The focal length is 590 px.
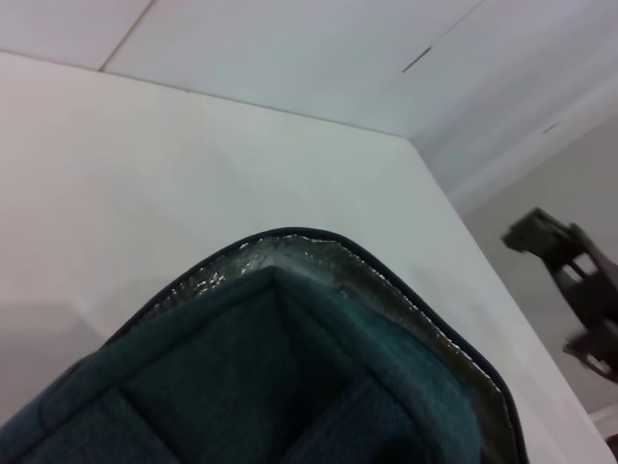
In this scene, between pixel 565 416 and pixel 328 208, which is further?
pixel 565 416

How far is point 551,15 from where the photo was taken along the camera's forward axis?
77.4 centimetres

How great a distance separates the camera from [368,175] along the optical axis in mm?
761

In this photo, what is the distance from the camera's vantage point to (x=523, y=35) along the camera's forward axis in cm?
78.7

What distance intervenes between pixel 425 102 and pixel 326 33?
0.311 metres

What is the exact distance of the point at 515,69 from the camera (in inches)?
34.80

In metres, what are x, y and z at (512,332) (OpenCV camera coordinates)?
(0.291, 0.135, 0.824)

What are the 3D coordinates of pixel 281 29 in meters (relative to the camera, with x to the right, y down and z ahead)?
(-0.019, -0.184, 0.530)

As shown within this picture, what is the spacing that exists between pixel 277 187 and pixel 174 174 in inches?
5.20

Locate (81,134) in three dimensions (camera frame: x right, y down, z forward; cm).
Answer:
(-15.7, -7.1, 42.0)

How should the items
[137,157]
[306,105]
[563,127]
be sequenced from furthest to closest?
[563,127] → [306,105] → [137,157]

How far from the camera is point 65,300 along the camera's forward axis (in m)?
0.335

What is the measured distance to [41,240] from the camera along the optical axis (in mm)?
346

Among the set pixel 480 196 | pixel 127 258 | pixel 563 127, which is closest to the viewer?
pixel 127 258

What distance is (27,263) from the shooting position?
33.1cm

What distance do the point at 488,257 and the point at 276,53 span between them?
132.9 centimetres

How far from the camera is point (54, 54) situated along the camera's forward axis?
43.3cm

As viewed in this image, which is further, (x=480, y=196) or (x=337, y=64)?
(x=480, y=196)

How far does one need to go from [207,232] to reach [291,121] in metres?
0.263

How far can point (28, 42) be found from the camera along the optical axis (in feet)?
1.348

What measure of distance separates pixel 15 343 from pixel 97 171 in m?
0.148

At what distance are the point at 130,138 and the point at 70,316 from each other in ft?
0.564

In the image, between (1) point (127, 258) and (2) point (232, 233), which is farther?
(2) point (232, 233)
